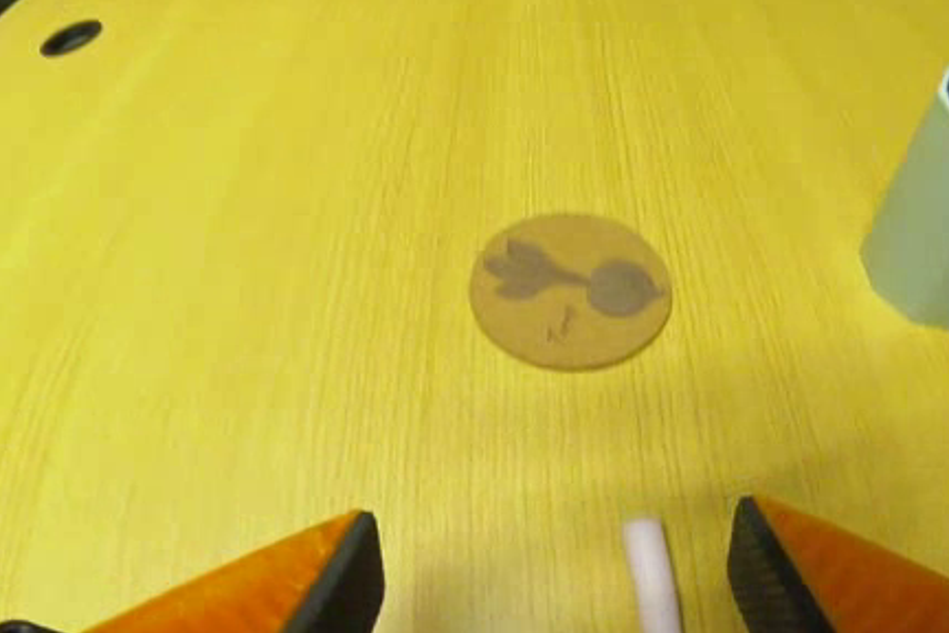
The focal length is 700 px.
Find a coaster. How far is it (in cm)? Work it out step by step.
Location: (570, 284)
Edge pixels: (471, 291), (668, 291)
Size in the image = 668 − 471 = 197 px
Physical size ≈ 7.7 cm
Depth = focal length × physical size ÷ size in the image = 700 × 7.7 ÷ 197 = 27.4 cm
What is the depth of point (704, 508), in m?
0.21
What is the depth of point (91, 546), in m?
0.18
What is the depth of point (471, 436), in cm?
23.1
